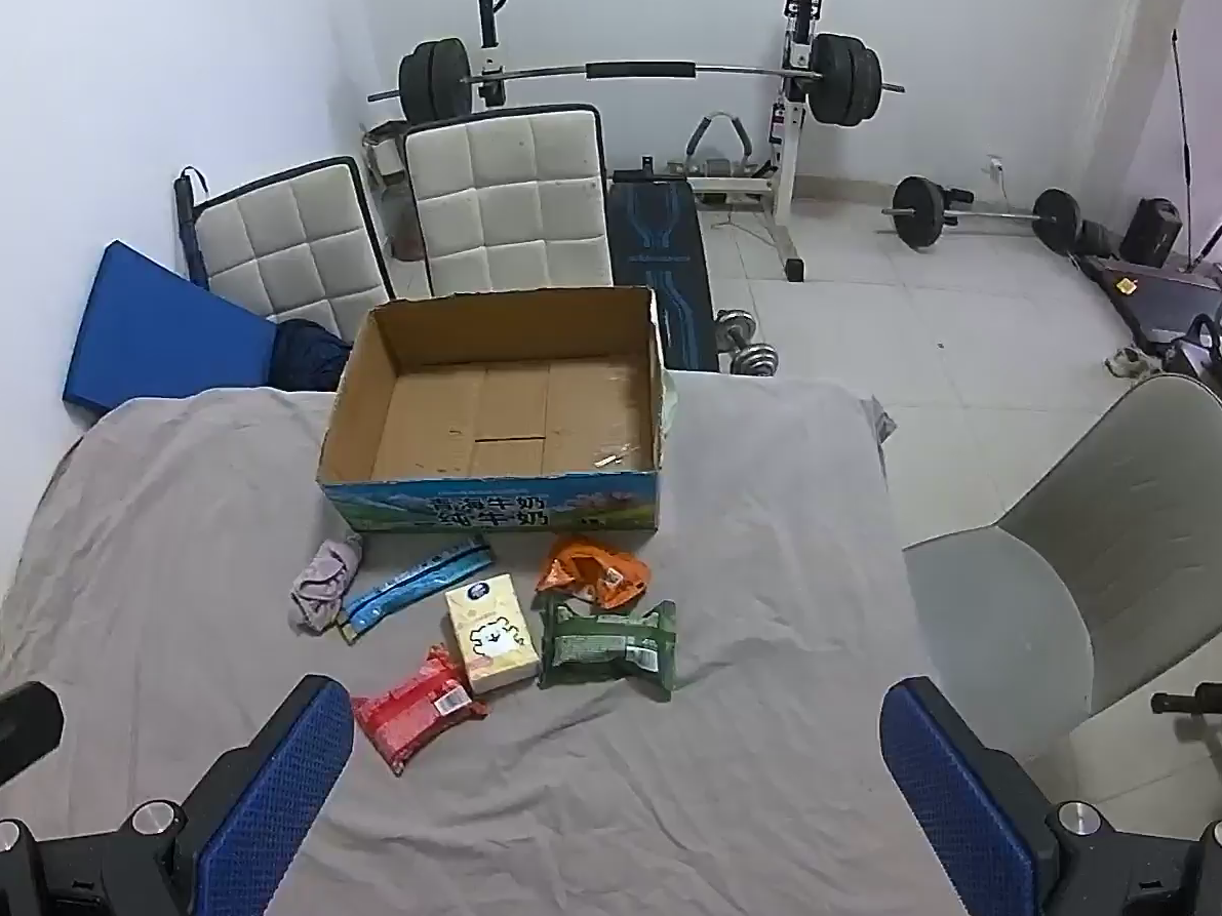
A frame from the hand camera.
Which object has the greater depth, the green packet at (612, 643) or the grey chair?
The grey chair.
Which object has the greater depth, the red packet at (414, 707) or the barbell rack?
The barbell rack.
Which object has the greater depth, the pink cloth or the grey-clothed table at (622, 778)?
The pink cloth.
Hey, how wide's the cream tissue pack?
~6.3 cm.
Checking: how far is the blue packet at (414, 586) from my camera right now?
~58.7 cm.
